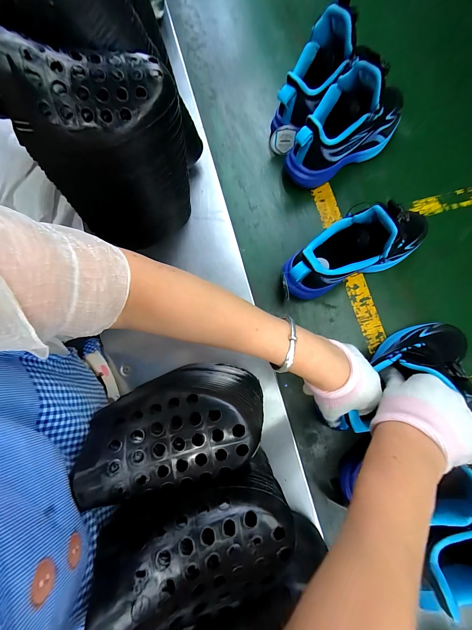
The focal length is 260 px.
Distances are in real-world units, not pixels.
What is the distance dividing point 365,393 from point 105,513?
0.893 feet

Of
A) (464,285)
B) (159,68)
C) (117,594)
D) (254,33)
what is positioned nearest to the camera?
(117,594)

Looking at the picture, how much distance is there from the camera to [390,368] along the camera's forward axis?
31.6cm

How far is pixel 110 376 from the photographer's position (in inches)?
14.43

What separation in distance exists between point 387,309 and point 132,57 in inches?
17.85

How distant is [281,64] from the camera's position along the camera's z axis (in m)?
0.551

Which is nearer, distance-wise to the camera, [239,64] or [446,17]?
[446,17]

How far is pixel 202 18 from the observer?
1.741 ft

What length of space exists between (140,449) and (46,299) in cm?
13.2

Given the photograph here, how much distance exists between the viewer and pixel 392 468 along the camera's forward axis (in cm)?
20.6

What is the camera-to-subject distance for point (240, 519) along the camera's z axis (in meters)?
0.192

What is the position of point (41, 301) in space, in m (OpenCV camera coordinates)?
(-0.125, -0.008, 0.168)

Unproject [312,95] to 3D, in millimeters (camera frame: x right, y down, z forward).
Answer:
(115, -331, 393)

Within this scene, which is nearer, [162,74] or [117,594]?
[117,594]

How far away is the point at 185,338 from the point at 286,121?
1.321 ft

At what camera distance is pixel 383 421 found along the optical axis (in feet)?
0.807

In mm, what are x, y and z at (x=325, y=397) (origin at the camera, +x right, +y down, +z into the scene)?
(91, 85, 266)

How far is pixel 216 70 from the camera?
54.3 cm

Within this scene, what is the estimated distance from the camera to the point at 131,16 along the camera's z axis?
259mm

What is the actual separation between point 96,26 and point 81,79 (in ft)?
0.213

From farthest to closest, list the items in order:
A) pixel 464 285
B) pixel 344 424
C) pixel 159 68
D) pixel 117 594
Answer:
pixel 464 285, pixel 344 424, pixel 159 68, pixel 117 594

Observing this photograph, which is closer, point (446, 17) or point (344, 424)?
point (344, 424)

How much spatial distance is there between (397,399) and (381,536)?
0.394 ft
